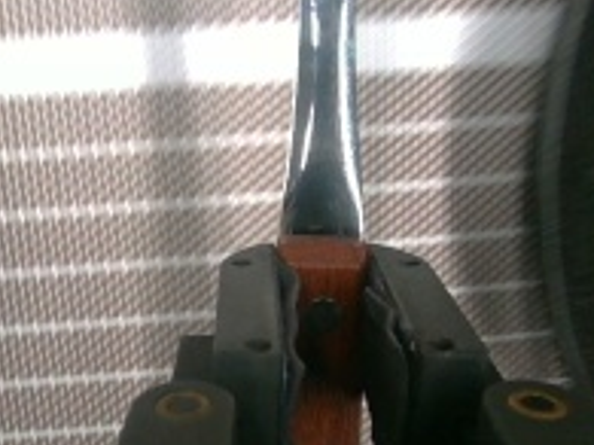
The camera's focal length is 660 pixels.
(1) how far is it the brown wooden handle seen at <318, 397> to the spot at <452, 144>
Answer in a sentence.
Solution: It comes to 7.9 cm.
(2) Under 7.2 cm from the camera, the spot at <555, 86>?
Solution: no
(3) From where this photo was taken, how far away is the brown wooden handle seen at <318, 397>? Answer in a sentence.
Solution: The brown wooden handle seen at <318, 397> sits about 9.5 cm away.
